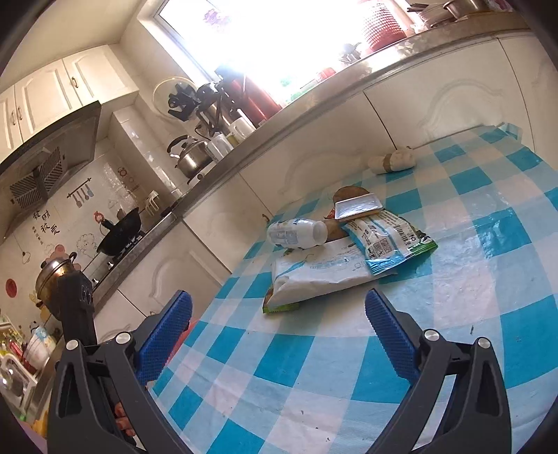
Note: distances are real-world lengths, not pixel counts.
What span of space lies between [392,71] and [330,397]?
506 mm

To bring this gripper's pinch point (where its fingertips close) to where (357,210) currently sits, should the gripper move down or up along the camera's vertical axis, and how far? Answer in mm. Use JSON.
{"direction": "up", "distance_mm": 63}

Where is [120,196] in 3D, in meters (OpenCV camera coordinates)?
(-1.039, -0.227, 1.098)

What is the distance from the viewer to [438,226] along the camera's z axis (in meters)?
0.192

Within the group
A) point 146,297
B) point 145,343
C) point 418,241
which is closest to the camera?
point 145,343

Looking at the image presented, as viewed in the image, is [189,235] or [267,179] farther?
[189,235]

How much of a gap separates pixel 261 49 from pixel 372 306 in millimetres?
1267

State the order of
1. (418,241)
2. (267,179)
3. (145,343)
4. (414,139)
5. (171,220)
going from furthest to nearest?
(171,220), (267,179), (414,139), (418,241), (145,343)

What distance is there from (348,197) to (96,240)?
1337 mm

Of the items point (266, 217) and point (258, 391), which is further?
point (266, 217)

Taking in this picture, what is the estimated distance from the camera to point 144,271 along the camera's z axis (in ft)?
2.263

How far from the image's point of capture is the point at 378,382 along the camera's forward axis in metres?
0.114

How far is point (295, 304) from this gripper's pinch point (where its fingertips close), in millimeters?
123

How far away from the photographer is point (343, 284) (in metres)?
0.201

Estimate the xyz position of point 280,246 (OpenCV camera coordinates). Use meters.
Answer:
(0.000, 0.021, 0.314)

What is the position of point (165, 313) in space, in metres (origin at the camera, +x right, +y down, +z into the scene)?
(-0.053, 0.038, 0.084)

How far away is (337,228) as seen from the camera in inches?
11.20

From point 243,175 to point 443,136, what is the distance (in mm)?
536

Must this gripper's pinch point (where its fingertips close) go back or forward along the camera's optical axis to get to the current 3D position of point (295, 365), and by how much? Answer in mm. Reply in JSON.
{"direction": "forward", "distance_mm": 43}

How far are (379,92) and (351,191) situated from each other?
0.762 ft

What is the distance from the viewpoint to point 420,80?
0.279m

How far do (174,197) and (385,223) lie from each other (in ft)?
3.924

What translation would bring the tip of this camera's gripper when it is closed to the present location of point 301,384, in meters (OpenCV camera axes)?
(0.017, 0.095, 0.021)

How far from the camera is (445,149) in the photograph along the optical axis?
0.958ft

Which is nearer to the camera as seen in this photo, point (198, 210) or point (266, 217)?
point (266, 217)

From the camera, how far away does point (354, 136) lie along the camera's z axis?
16.59 inches

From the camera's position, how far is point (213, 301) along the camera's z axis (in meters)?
0.394
